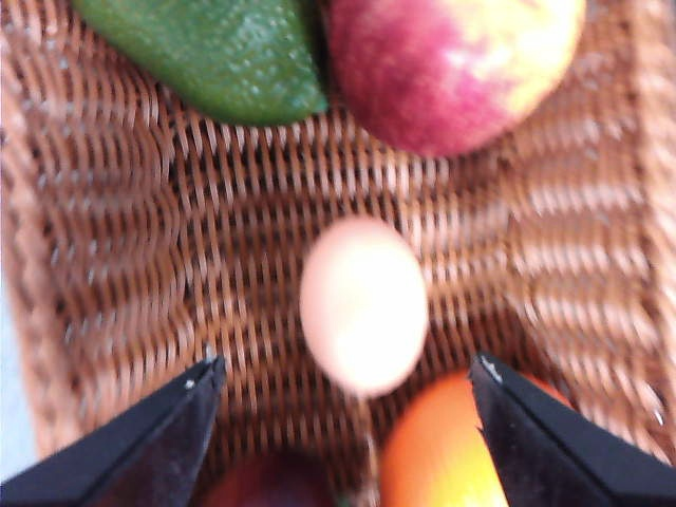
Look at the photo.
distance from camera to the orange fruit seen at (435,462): 14.4 cm
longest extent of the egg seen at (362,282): 6.1 cm
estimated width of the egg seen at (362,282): 4.2 cm
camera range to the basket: 17.2 cm
